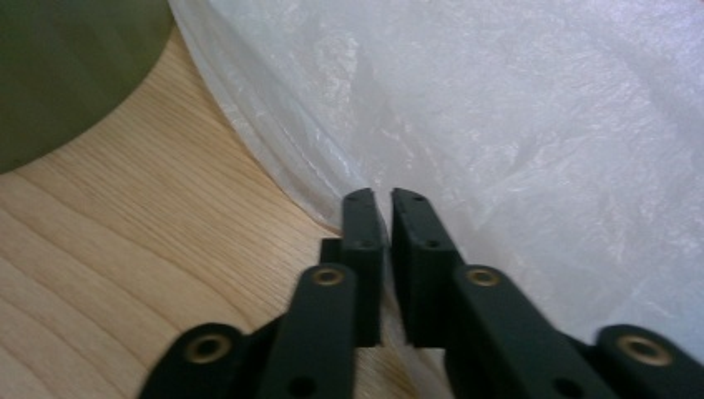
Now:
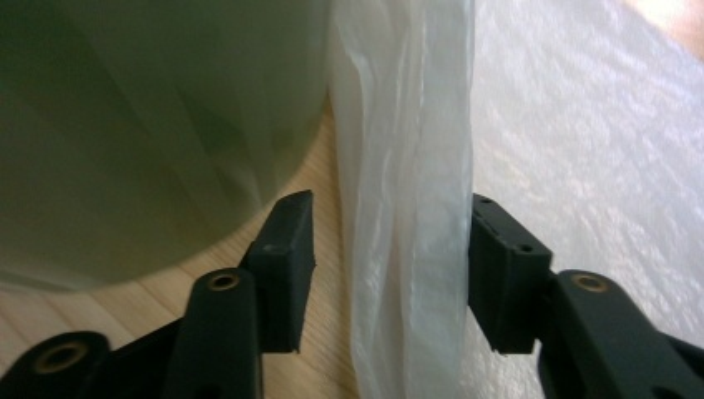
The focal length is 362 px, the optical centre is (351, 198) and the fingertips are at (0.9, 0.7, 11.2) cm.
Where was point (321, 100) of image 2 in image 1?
[163, 5]
